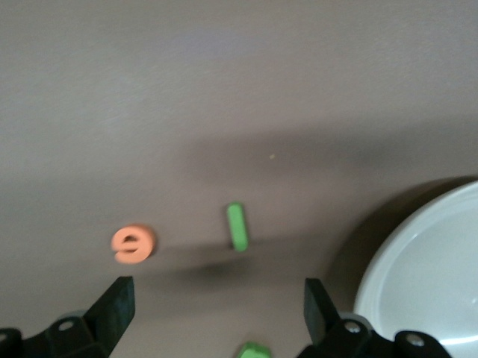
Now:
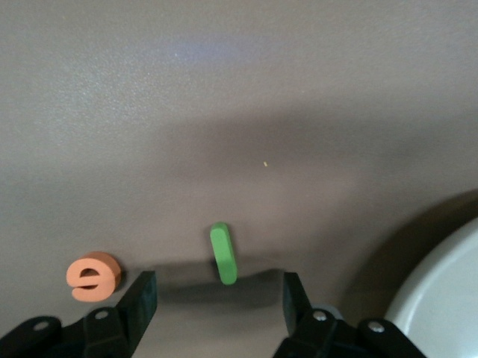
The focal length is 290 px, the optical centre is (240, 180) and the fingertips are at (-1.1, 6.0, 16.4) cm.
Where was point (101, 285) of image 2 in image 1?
[139, 250]
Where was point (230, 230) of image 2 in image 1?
[243, 208]
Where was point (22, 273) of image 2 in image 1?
[75, 240]
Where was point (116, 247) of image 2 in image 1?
[152, 219]
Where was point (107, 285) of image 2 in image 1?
[143, 250]
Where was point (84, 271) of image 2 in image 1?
[127, 238]
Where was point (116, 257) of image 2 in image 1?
[152, 227]
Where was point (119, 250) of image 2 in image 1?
[154, 221]
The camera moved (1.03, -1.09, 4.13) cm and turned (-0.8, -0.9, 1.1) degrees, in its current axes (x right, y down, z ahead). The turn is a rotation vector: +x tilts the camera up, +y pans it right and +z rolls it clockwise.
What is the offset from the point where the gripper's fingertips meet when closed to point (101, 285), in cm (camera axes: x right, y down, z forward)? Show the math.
Same point in image 1: (139, 250)
Lens distortion: small
Without the rotation = (139, 250) rotated by (0.8, 0.9, -1.1) degrees = (146, 247)
Parallax in x = 146 − 101 = 45 px
Pixels from centre = 146 − 240 = -94 px
Depth = (focal length × move right − pixels from centre × move ahead) / parallax = (290 × 1.03 − (-94) × 4.13) / 45 = (298.7 − (-388.22)) / 45 = 686.92 / 45 = 15.3 cm
Right of the camera = (x − centre x) × depth / focal length = (101 − 240) × 15.3 / 290 = -7.3 cm
Down from the camera = (y − centre y) × depth / focal length = (285 − 180) × 15.3 / 290 = 5.5 cm
Offset = (right, down, depth) − fingertips = (-7.3, 5.5, 15.3) − (-1.1, 6.0, 16.4) = (-6.2, -0.5, -1.1) cm
Would closing now pinch that exact spot? no
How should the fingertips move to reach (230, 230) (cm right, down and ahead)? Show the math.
Same point in image 1: (243, 208)
Lens distortion: small
Without the rotation = (243, 208) rotated by (0.8, 0.9, -1.1) degrees = (248, 204)
Parallax in y = 204 − 230 = -26 px
Pixels from centre = 204 − 180 = 24 px
Depth = (focal length × move down − pixels from centre × move ahead) / parallax = (290 × (-1.09) − 24 × 4.13) / (-26) = (-316.1 − 99.12) / (-26) = -415.22 / (-26) = 16.0 cm
Right of the camera = (x − centre x) × depth / focal length = (230 − 240) × 16.0 / 290 = -0.6 cm
Down from the camera = (y − centre y) × depth / focal length = (230 − 180) × 16.0 / 290 = 2.8 cm
Offset = (right, down, depth) − fingertips = (-0.6, 2.8, 16.0) − (-1.1, 6.0, 16.4) = (0.5, -3.2, -0.4) cm
Would closing now pinch that exact spot? no
